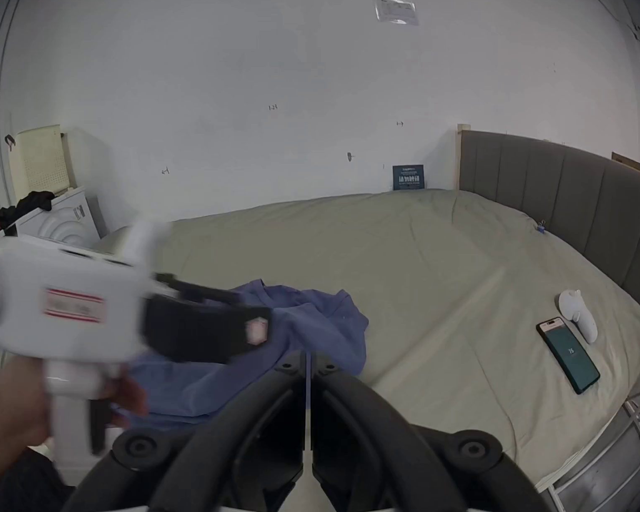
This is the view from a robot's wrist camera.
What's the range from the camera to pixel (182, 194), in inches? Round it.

44 in

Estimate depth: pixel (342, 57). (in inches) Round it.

33 in

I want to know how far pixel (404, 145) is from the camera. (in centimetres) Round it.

106 cm

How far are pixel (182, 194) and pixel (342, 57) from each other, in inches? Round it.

42 in

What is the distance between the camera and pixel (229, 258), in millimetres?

644 mm

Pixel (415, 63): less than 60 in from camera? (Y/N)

Y

